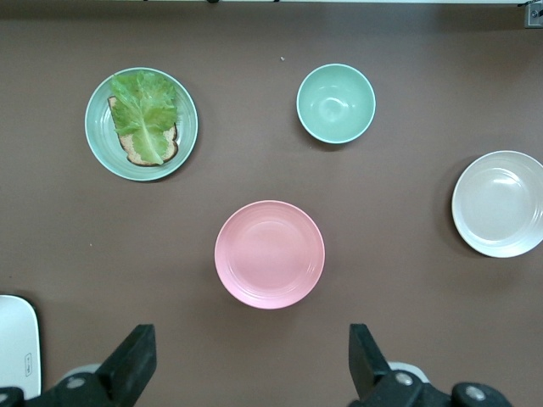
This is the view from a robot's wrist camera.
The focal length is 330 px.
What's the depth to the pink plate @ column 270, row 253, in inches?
24.3
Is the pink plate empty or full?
It's empty.
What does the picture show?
A brown table seen from above holds several round dishes, one with bread and lettuce on it, with black robot parts at the bottom edge.
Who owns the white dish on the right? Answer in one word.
Unknown
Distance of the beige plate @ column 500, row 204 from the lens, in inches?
24.2
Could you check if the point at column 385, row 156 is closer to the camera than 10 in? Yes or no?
no
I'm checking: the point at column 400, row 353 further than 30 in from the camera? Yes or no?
no
